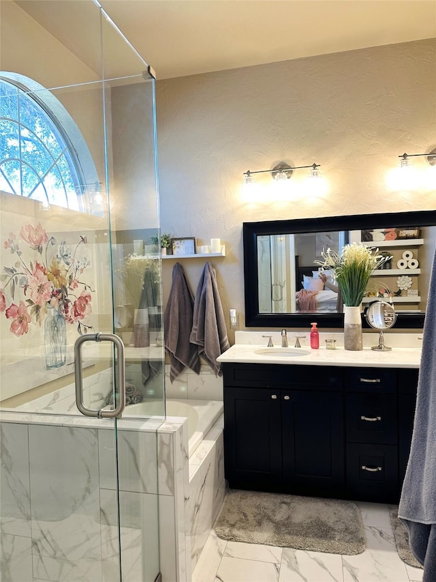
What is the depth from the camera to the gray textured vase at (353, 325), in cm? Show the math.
Edges: (352, 306), (353, 351)
Physical size parallel to the image plane ~ 29.9 cm
Size in pixels = sqrt((353 - 352)**2 + (351 - 306)**2) = 45 px
Focal length ~ 400 px
Distance from the camera = focal length * physical size / size in pixels = 400 * 29.9 / 45 = 265.8 cm
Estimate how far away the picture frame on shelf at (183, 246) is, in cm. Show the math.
Edges: (171, 246), (195, 246)
Physical size parallel to the image plane ~ 19.2 cm
Size in pixels = 195 - 171 = 24 px
Distance from the camera = focal length * physical size / size in pixels = 400 * 19.2 / 24 = 320.0 cm
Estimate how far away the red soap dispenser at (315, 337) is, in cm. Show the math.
Edges: (314, 322), (314, 349)
Physical size parallel to the image plane ~ 18.9 cm
Size in pixels = 349 - 322 = 27 px
Distance from the camera = focal length * physical size / size in pixels = 400 * 18.9 / 27 = 280.0 cm
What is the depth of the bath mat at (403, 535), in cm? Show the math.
Edges: (391, 507), (414, 567)
Physical size parallel to the image plane ~ 33.5 cm
Size in pixels = sqrt((414 - 391)**2 + (567 - 507)**2) = 64 px
Distance from the camera = focal length * physical size / size in pixels = 400 * 33.5 / 64 = 209.4 cm
